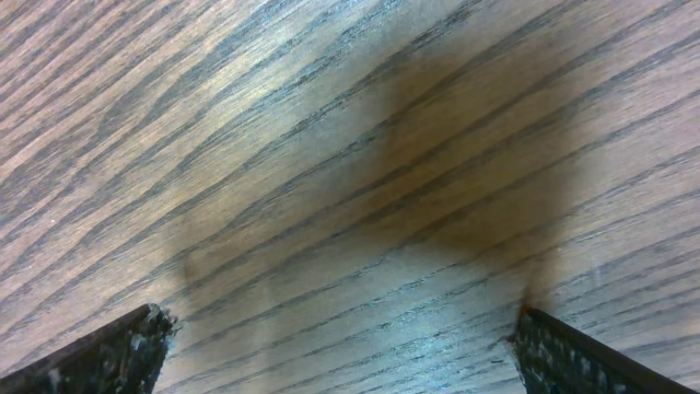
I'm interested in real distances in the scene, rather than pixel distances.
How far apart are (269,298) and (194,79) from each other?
65 mm

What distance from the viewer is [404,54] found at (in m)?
0.08

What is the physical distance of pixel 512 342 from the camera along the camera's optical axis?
9.9 centimetres

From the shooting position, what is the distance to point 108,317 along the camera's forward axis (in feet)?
0.39

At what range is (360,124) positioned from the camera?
0.290 ft

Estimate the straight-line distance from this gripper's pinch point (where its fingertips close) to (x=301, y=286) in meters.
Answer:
0.02

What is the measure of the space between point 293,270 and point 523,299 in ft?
0.21

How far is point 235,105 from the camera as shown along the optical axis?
9.2 centimetres

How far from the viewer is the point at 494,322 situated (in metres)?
0.10

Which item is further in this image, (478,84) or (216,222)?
(216,222)

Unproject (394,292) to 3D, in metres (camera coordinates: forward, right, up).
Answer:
(0.100, 0.013, -0.028)

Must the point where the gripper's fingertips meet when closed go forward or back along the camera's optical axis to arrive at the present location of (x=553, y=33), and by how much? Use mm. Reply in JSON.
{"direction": "back", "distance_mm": 18}

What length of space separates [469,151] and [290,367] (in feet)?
0.28

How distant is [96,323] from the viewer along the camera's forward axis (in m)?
0.12

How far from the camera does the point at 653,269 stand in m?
0.09

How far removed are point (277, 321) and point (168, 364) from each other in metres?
0.05

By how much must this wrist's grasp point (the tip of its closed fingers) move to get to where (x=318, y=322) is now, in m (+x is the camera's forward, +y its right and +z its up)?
(0.012, -0.008, -0.004)

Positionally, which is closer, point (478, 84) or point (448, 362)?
point (478, 84)

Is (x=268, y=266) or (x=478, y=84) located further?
(x=268, y=266)

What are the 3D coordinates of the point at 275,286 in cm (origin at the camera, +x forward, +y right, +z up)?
(10.6, -2.2, -2.7)

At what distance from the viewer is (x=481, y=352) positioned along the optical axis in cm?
10.2

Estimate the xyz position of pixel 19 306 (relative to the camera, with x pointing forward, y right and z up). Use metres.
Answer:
(0.124, -0.116, -0.040)

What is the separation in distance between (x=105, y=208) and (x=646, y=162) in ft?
0.48

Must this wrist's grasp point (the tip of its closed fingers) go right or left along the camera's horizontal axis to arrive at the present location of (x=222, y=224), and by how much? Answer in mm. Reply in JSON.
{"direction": "left", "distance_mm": 36}
